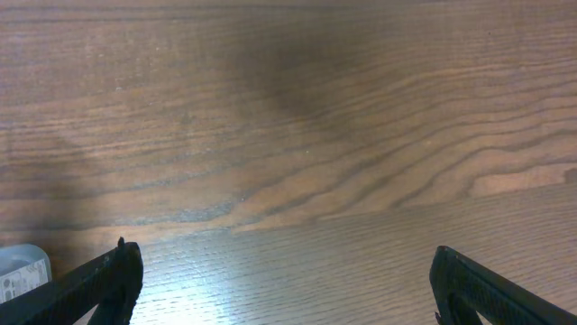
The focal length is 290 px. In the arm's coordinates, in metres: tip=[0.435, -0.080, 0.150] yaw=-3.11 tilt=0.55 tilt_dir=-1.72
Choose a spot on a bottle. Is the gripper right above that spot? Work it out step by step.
Bottle: at (24, 262)
Spot straight below the gripper: (266, 222)
Offset right in the image ≈ -0.188 m
Offset up in the image ≈ -0.030 m
Image right, in the arm's axes = (cos(yaw), sin(yaw)) = (cos(-3.11), sin(-3.11)) = (-1.000, -0.032)
Image up, in the arm's axes = (-sin(yaw), cos(yaw)) = (0.032, -1.000)
Move = offset right * image right + offset up * image up = -0.188 * (-1.000, -0.032) + (-0.030) * (0.032, -1.000) = (0.187, 0.036) m
New position = tip + move = (0.435, -0.080) + (0.187, 0.036) = (0.622, -0.044) m
Length of the move = sqrt(0.187^2 + 0.036^2) = 0.190 m
Lined up (within 0.02 m)? 0.190 >= 0.02, so no
